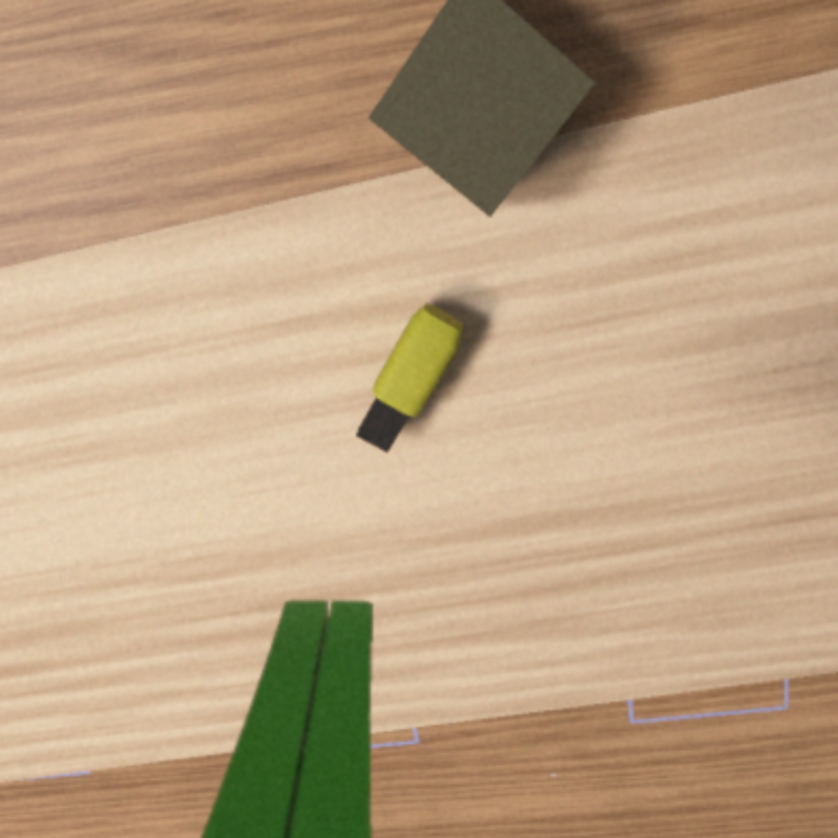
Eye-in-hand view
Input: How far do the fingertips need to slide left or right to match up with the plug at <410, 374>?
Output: 15 millimeters right
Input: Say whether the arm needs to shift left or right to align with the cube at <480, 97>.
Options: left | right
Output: right
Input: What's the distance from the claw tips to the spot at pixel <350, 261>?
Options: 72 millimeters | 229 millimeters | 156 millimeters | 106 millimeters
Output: 156 millimeters
